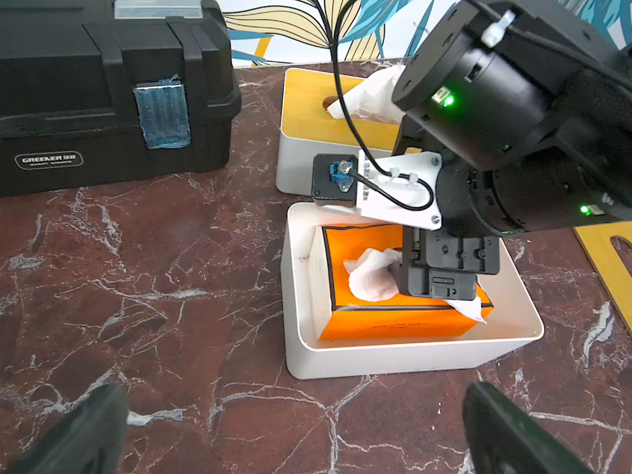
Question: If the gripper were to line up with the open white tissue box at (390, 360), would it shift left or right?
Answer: right

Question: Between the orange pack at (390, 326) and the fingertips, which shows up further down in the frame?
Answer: the fingertips

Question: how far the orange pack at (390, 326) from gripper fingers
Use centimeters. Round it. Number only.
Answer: 24

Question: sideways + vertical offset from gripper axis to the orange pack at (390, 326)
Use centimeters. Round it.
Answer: right by 9, then down by 15

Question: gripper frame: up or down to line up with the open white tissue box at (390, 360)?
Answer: down

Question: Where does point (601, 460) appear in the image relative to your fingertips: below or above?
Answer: below

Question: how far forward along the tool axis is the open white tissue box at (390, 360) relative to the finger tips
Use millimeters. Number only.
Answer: 156

